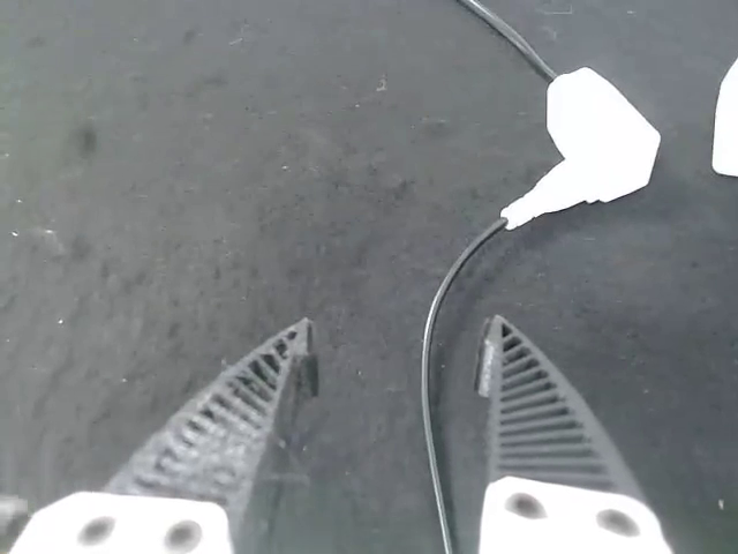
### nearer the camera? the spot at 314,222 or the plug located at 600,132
plug located at 600,132

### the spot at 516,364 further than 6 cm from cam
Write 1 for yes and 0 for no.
1

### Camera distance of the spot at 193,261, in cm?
23.3

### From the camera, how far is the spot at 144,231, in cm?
24.6

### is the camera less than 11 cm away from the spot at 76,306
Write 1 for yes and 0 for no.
0

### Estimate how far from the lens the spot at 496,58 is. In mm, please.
247

